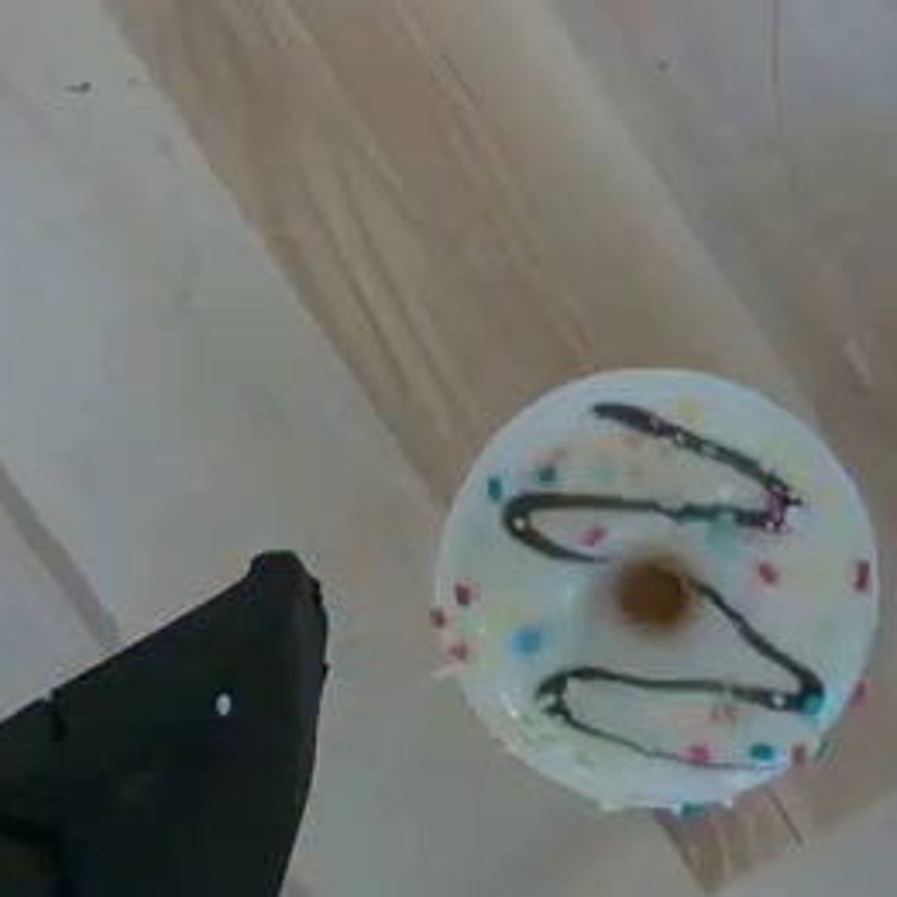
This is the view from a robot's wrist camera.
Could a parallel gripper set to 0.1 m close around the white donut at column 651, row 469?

Yes

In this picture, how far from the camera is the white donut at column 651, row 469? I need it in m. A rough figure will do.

0.11 m or so.

